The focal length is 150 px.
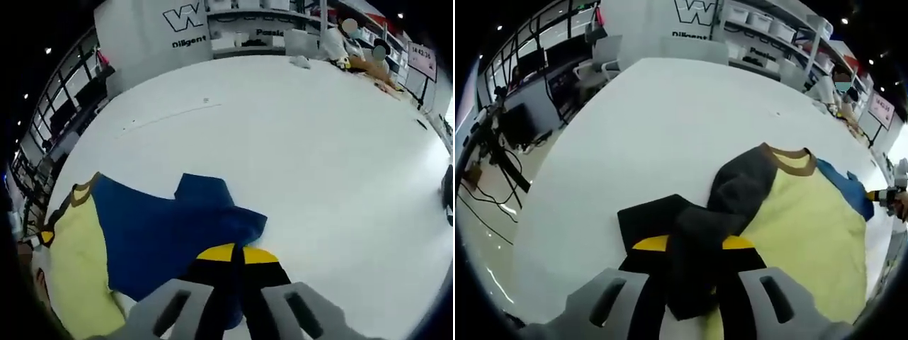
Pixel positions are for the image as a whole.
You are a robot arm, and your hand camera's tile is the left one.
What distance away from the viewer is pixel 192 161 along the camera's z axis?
0.195m

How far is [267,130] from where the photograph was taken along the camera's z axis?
216mm

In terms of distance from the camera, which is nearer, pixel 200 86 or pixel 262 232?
pixel 262 232

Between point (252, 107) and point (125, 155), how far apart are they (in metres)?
0.262

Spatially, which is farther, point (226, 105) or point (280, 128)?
point (226, 105)

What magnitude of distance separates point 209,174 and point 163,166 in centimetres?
7.5

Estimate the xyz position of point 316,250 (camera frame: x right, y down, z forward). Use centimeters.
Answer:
(7.7, 7.0, 11.5)

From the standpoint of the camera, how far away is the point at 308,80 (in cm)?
34.3

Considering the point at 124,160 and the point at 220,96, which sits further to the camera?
the point at 220,96

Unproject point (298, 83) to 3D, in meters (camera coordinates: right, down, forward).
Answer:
(0.174, -0.257, 0.326)

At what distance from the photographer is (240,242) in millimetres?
112

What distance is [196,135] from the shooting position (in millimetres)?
227

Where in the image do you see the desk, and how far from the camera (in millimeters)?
[318, 142], 192 millimeters

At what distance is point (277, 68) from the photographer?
16.93 inches

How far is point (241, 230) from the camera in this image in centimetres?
11.8

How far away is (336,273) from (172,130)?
1.034 ft

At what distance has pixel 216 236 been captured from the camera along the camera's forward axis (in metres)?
0.120

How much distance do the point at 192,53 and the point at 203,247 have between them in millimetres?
2563
